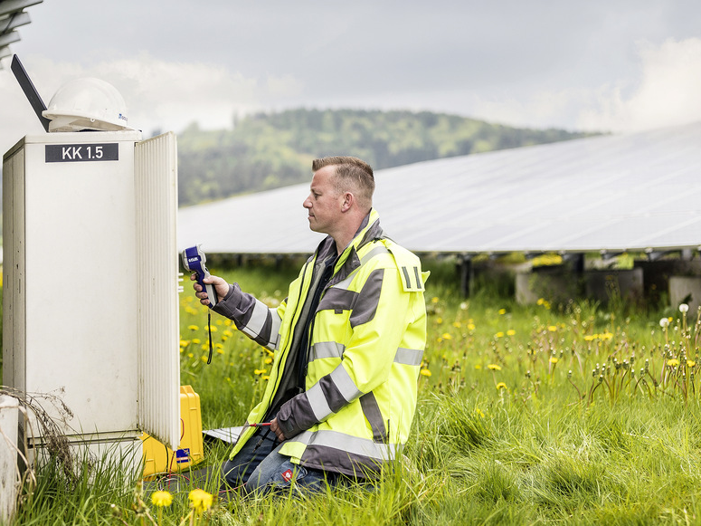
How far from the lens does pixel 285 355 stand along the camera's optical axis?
129 inches

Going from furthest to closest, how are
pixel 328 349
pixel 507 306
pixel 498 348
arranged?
pixel 507 306 → pixel 498 348 → pixel 328 349

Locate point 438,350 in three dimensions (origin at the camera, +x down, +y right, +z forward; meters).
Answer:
(0.72, 0.72, 5.90)

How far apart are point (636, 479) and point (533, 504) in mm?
451

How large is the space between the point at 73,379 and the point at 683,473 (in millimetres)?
2481

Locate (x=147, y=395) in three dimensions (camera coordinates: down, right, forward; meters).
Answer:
(0.54, -0.83, 2.89)

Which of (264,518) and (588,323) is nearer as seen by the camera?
(264,518)

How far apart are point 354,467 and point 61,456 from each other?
1128 mm

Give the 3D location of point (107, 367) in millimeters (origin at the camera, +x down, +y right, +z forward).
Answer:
(429, -1004, 2916)

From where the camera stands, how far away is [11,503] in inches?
90.8

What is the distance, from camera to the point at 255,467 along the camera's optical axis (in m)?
3.24

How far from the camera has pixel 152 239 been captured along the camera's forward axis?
281 cm

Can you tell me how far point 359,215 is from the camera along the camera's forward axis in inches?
131

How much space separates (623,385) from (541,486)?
5.79ft

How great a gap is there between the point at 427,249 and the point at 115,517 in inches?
297

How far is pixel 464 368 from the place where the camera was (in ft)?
16.4

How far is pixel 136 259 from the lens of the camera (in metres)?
2.94

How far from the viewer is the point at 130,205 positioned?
294 cm

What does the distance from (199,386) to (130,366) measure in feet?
6.12

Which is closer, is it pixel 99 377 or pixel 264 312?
pixel 99 377

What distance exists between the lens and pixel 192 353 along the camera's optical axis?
218 inches

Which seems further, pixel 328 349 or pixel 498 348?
pixel 498 348

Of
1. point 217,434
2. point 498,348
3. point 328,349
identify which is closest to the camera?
point 328,349
